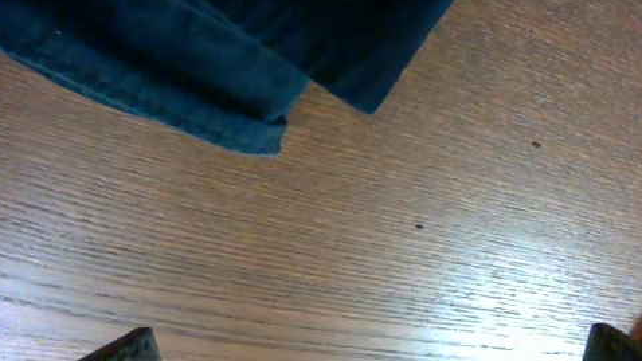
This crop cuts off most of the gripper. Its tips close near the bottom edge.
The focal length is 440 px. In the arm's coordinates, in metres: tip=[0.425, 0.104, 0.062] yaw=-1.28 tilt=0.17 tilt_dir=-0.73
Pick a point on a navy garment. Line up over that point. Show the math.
Navy garment: at (214, 20)
Spot straight below the gripper: (346, 217)
Error right in the image ≈ -0.032 m
Error up in the image ≈ 0.067 m
Image right, in the arm's axes = (cos(yaw), sin(yaw)) = (cos(-1.28), sin(-1.28)) = (0.287, -0.958)
Image up, in the arm's axes = (-sin(yaw), cos(yaw)) = (0.958, 0.287)
Move = error right × image right + error up × image up = -0.032 × (0.287, -0.958) + 0.067 × (0.958, 0.287) = (0.055, 0.050) m
Target = tip + move = (0.425, 0.104) + (0.055, 0.050) = (0.480, 0.154) m
Length of the move = √(0.055² + 0.050²) = 0.074 m
Lined up before the move (within 0.02 m)? 0.074 ≥ 0.02, so no
